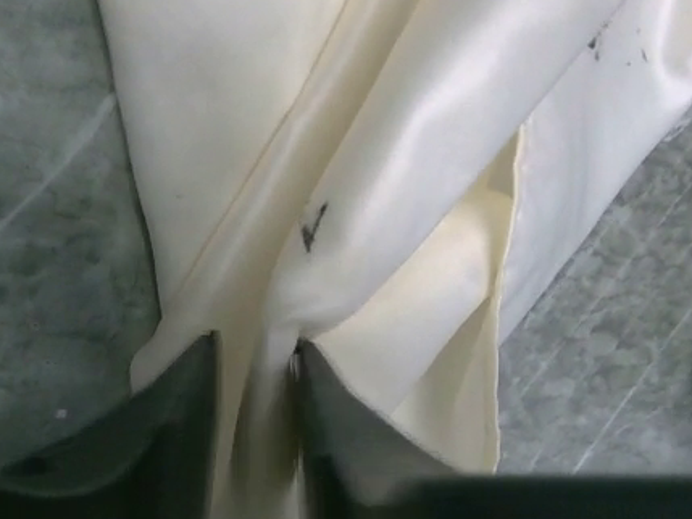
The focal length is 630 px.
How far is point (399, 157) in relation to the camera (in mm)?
135

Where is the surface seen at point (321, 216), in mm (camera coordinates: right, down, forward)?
(-5, -9, 134)

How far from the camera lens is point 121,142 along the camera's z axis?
15.1 centimetres

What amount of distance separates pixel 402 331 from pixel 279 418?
44 mm

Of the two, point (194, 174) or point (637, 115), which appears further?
point (637, 115)

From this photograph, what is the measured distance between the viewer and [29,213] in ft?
0.465

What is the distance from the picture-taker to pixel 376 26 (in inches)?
6.03

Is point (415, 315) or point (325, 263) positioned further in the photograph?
point (415, 315)

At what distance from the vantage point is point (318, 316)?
0.448 ft

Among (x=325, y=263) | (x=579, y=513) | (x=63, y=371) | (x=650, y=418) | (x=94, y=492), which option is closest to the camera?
(x=579, y=513)

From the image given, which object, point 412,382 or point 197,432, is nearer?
point 197,432

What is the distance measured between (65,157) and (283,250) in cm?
5.7

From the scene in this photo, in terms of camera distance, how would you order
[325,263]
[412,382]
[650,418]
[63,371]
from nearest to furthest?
[325,263]
[63,371]
[412,382]
[650,418]

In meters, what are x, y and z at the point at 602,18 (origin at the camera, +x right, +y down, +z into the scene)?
(0.057, -0.054, 0.147)

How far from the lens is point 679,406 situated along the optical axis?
0.387 m

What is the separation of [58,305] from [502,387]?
190 mm

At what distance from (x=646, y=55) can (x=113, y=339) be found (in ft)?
0.724

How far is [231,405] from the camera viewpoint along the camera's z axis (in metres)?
0.148

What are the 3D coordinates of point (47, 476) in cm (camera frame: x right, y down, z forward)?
(-3.3, 2.4, 6.6)

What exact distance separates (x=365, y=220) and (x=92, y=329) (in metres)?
0.078

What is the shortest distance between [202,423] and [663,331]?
0.299 m

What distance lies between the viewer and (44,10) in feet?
0.438

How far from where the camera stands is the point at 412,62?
0.138 m
